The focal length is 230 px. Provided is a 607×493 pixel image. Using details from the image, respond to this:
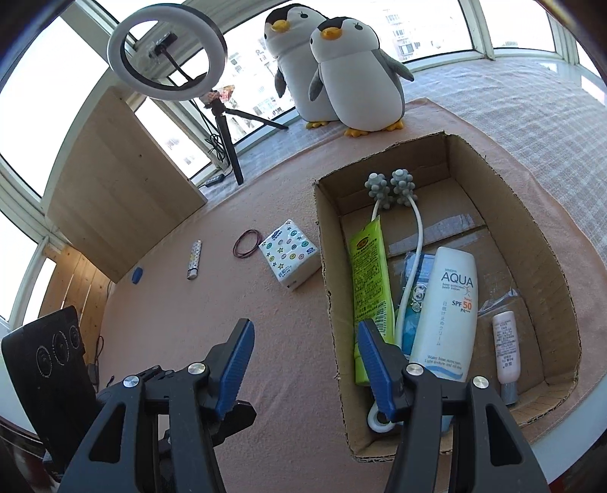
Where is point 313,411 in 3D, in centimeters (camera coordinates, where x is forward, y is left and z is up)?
(18.9, -0.8, -14.0)

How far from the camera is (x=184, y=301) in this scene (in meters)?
0.37

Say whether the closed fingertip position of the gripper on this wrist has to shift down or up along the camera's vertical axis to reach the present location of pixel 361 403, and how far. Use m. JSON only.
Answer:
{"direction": "down", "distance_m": 0.065}

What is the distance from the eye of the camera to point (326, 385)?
0.649 ft

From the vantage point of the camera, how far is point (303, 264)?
250mm

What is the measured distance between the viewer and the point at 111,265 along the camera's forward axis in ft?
2.02

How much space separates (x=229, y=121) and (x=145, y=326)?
1.774 feet

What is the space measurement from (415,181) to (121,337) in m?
0.72

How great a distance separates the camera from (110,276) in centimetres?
64.6

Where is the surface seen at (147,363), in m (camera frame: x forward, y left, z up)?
(0.350, 0.306, -0.195)

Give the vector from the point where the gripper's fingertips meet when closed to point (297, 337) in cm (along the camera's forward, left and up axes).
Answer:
(10.8, 0.9, -4.2)

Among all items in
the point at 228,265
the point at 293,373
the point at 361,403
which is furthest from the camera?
the point at 228,265

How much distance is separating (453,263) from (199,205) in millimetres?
544

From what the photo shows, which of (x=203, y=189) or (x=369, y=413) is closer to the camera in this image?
(x=369, y=413)

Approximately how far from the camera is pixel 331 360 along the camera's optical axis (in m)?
0.21

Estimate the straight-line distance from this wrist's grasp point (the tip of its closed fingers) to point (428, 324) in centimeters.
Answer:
8.8

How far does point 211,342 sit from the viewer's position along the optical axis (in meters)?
0.29

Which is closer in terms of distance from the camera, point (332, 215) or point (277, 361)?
point (277, 361)

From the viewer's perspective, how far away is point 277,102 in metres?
0.50

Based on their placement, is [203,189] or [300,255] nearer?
[300,255]

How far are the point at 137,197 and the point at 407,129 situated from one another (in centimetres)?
62.6

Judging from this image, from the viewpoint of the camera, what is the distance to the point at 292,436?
0.18m

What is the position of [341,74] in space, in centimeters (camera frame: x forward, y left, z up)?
(25.9, -5.4, 27.8)

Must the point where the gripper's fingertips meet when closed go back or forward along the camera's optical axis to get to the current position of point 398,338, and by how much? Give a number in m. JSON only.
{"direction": "forward", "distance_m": 0.038}

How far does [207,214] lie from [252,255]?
22.5cm

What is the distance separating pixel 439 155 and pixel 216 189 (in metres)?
0.49

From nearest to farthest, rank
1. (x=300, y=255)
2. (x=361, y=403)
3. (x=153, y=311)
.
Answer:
(x=361, y=403), (x=300, y=255), (x=153, y=311)
